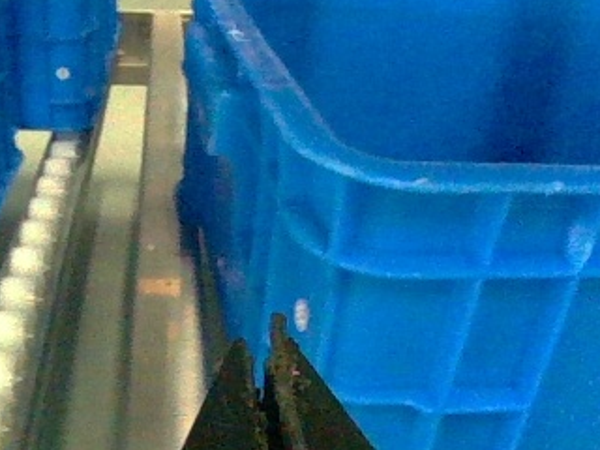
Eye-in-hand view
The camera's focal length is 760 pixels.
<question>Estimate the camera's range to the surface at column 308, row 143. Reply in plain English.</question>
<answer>Roughly 19.2 centimeters.</answer>
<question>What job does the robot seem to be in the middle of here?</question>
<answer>Possibly handling plastic crates</answer>
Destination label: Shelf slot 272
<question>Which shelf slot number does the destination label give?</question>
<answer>The label gives shelf slot 272.</answer>
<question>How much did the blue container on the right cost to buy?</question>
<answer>Can't tell from the photo</answer>
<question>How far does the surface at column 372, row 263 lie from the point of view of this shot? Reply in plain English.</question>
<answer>Roughly 19.5 centimeters.</answer>
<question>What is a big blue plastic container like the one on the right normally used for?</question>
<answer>It is normally used for storing and carrying goods.</answer>
